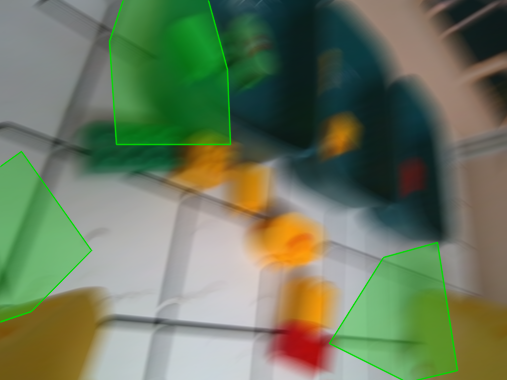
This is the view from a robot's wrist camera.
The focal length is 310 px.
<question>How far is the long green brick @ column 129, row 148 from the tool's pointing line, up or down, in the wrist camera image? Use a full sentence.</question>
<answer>In the tool frame, the up-or-down offset from the tool line to the long green brick @ column 129, row 148 is 4 mm up.</answer>
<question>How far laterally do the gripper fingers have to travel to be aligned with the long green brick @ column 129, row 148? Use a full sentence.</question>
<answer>Centering the tool tip on the long green brick @ column 129, row 148 calls for a sideways translation of 86 mm to the left.</answer>
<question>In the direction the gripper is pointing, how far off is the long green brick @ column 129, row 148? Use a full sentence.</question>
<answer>The axial distance from the jaws to the long green brick @ column 129, row 148 is 136 mm.</answer>
